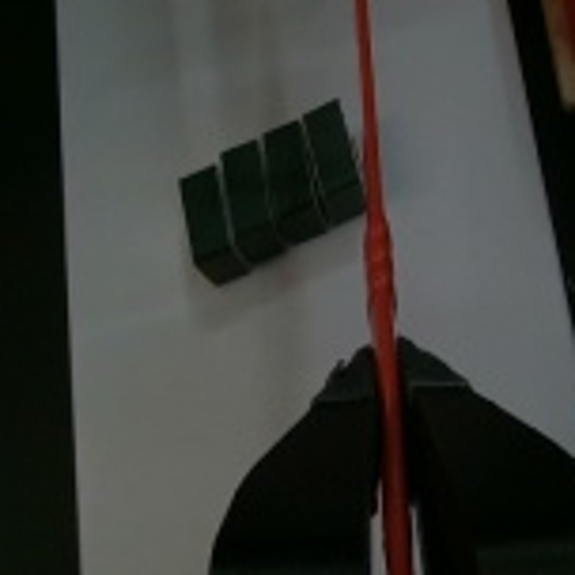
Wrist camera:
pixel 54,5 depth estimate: 39.4 cm
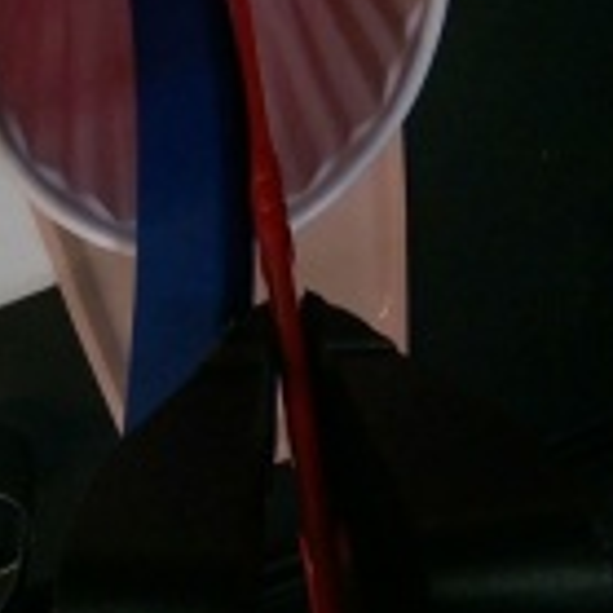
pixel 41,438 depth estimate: 35.6 cm
